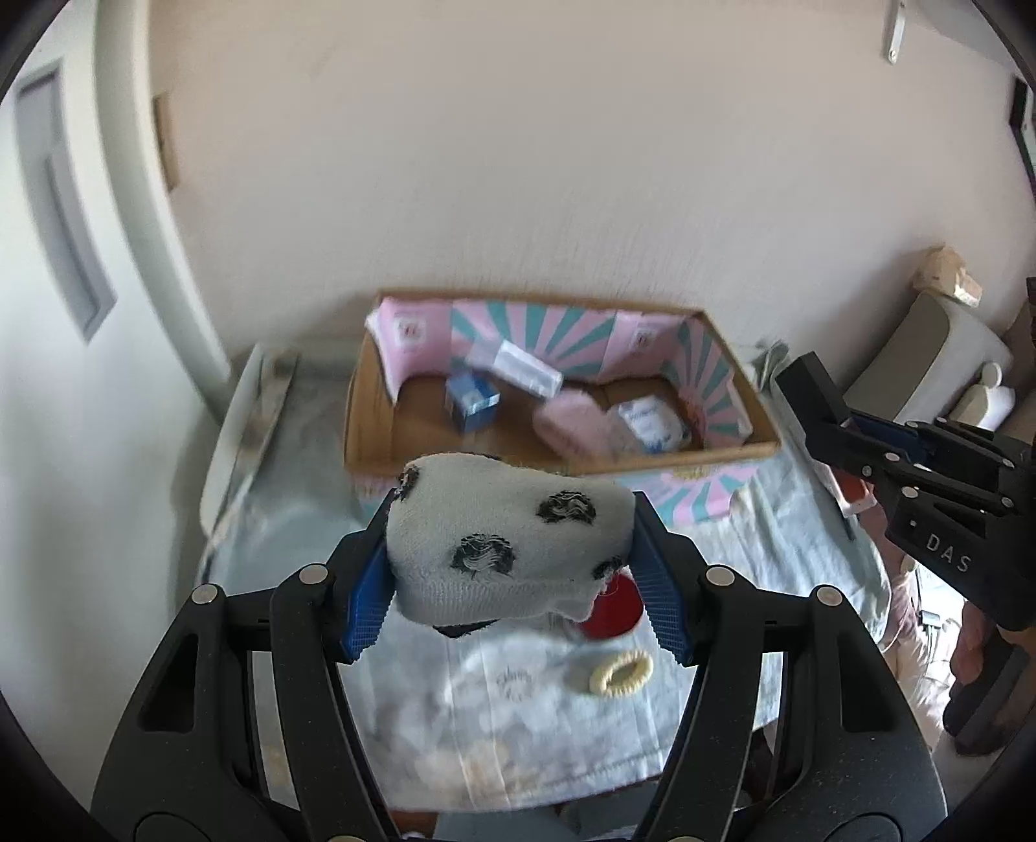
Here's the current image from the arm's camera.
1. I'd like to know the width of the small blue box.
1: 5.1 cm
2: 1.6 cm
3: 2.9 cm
1
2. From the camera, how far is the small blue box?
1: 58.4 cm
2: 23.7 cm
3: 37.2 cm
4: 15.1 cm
3
